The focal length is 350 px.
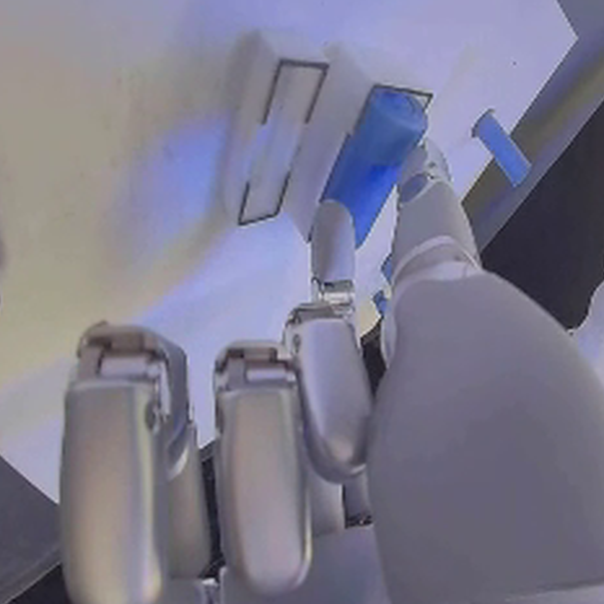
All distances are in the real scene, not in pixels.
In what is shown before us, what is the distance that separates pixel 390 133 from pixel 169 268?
0.09m

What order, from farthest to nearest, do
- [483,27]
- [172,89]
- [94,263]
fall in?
1. [483,27]
2. [94,263]
3. [172,89]

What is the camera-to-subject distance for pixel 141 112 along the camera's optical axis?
0.09 meters

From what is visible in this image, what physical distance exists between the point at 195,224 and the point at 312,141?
0.05 m

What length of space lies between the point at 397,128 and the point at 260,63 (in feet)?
0.16

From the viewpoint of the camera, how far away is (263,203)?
129 mm

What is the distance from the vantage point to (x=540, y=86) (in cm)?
22.7

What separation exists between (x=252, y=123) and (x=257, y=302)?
0.11 metres

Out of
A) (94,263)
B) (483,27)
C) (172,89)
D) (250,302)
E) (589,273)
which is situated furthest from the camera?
(589,273)

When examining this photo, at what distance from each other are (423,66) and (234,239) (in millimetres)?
103

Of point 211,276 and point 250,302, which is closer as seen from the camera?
point 211,276

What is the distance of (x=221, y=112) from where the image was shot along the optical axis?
0.10 metres

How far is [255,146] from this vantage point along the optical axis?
10.7 cm

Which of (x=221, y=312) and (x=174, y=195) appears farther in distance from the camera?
(x=221, y=312)

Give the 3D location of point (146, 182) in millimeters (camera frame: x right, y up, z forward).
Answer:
(-49, 29, 105)

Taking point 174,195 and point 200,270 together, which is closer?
point 174,195

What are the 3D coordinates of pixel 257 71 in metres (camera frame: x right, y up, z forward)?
(-0.015, 0.053, 0.095)

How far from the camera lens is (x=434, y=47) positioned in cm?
13.2

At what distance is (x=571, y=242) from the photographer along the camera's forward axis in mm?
557

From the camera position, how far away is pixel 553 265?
60.1cm

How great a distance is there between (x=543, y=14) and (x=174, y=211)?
0.719 feet

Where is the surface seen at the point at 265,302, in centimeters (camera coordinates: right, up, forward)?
(-2.2, 0.0, 21.2)

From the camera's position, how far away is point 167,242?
0.422 ft
